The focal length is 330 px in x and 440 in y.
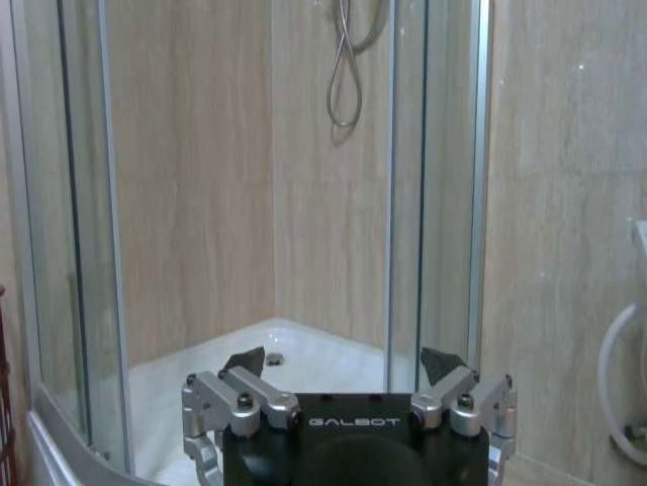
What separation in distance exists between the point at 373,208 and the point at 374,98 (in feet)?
0.926

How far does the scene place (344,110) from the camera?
120.8 centimetres

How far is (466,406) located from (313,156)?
120.9 cm

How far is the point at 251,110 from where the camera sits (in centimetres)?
129.4

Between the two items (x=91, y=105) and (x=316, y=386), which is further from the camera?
(x=316, y=386)

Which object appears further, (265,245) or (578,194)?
(265,245)

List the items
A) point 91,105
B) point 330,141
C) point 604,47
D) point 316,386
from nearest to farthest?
1. point 91,105
2. point 604,47
3. point 316,386
4. point 330,141

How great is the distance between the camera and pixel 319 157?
4.201 ft

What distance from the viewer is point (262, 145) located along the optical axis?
1.344 metres

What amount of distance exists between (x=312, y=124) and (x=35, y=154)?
0.842 m

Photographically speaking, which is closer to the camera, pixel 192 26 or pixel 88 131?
pixel 88 131

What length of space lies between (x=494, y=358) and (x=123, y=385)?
2.876 ft

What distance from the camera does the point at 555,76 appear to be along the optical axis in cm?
77.1

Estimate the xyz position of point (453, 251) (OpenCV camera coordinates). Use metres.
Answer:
(0.299, 0.006, 0.778)

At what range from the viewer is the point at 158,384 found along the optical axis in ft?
3.130

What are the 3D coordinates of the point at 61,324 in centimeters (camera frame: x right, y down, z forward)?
(-61.2, 13.1, 75.0)

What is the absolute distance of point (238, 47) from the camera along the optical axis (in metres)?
1.242

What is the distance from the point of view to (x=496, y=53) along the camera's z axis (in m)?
0.825

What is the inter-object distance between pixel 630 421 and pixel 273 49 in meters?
1.428

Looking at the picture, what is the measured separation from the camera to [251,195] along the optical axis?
4.299 feet

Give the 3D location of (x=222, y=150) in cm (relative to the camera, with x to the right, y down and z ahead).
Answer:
(-38.3, -26.9, 120.5)

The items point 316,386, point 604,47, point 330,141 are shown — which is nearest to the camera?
point 604,47

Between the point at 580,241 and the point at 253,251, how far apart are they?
41.43 inches
